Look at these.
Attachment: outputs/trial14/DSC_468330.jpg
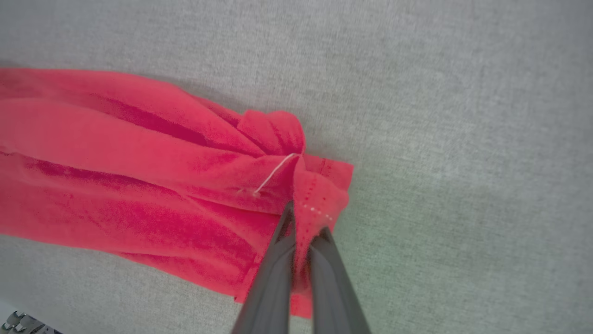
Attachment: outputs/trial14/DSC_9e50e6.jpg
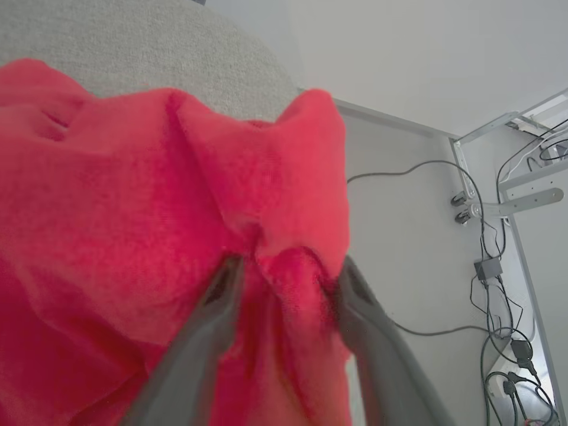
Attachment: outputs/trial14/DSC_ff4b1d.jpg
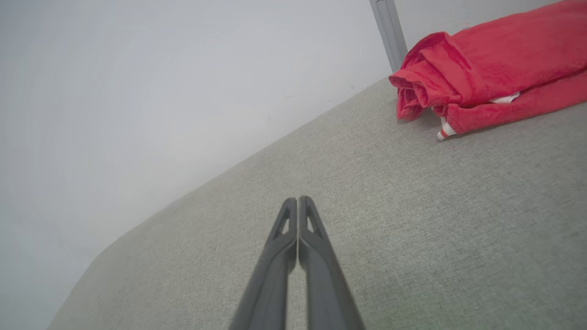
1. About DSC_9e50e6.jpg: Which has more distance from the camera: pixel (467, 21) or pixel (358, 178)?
Pixel (358, 178).
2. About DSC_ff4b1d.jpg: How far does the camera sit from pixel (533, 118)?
18.3 cm, roughly.
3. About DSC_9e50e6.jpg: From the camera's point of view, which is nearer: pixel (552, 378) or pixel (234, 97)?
Pixel (234, 97), I think.
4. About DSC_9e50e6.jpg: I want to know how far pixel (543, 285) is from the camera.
The camera is 81.2 cm from pixel (543, 285).
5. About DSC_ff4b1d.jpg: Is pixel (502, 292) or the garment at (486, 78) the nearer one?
Going with pixel (502, 292).
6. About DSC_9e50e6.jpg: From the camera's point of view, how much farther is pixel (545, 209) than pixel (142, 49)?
Around 60.5 cm deeper.
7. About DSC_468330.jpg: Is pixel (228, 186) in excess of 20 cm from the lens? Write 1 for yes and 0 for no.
0
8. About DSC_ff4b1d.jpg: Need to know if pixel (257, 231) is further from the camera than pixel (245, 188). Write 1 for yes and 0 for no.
0
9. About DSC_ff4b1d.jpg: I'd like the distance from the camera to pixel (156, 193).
Somewhere near 60.0 cm.
